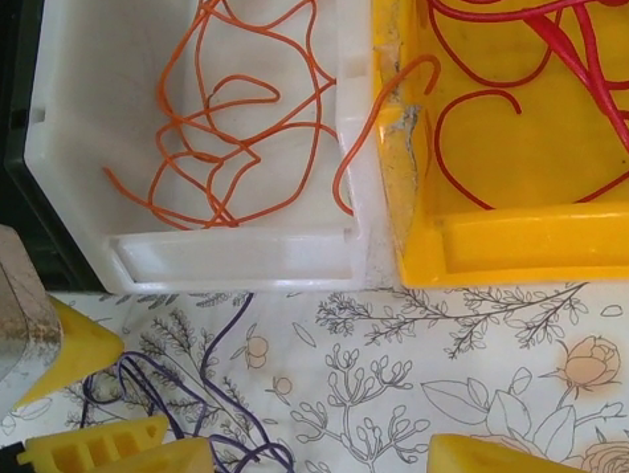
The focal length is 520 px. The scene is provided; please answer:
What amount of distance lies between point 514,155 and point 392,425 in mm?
114

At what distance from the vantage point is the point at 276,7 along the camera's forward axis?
25.3cm

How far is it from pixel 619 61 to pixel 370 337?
14.1cm

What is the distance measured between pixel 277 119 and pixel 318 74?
0.089 feet

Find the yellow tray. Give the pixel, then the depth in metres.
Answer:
[575, 244], 0.153 metres

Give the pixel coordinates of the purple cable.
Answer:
(237,469)

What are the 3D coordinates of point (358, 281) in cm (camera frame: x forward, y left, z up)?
(17.7, -1.5, -1.6)

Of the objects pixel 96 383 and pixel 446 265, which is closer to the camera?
pixel 446 265

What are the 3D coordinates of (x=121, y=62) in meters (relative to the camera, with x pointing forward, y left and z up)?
(0.213, 0.079, 0.071)

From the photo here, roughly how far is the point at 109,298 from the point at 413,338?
0.15m

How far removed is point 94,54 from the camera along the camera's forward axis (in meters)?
0.20

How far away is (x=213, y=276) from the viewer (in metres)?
0.19

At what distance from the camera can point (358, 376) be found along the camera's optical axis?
20.5 centimetres

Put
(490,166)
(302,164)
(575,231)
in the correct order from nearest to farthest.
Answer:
(575,231) → (490,166) → (302,164)

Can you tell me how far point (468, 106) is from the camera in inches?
8.24

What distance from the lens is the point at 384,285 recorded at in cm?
17.6

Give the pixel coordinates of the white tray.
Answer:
[232,265]

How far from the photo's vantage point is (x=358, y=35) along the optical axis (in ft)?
0.48

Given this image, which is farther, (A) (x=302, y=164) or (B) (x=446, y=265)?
(A) (x=302, y=164)

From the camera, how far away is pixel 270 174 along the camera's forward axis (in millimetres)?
234
